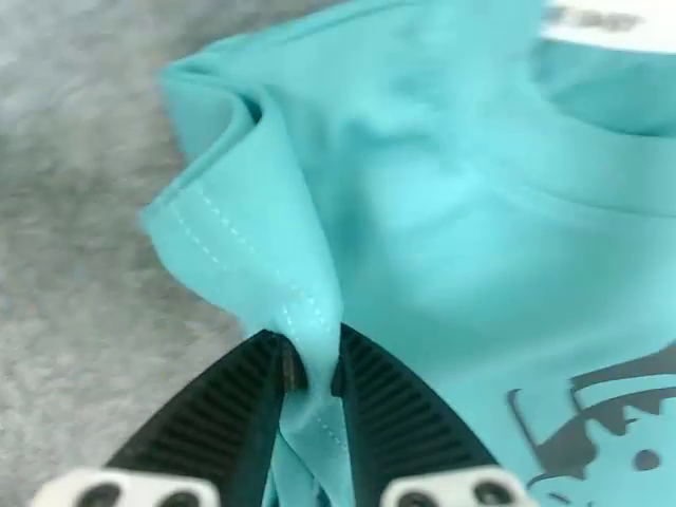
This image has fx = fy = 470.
Input: which of point (300, 95) and point (652, 313) does the camera see from farther away
Return JSON.
Output: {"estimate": "point (652, 313)"}
Input: What's the distance between point (648, 290) and point (24, 142) in metres? Return JSON.
Output: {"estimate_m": 0.185}
Input: Along the viewing direction, how far away is point (648, 290) in metres? Return JSON.
Output: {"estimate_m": 0.142}
Input: Point (24, 142) closer than 0.2 meters to the lens? Return JSON.
Output: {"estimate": true}
Input: Depth of point (430, 162) from the viewer in metres? Return JSON.
Output: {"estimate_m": 0.128}
Input: What's the distance to point (649, 180) from the camera position in metres? Return JSON.
Output: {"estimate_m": 0.129}
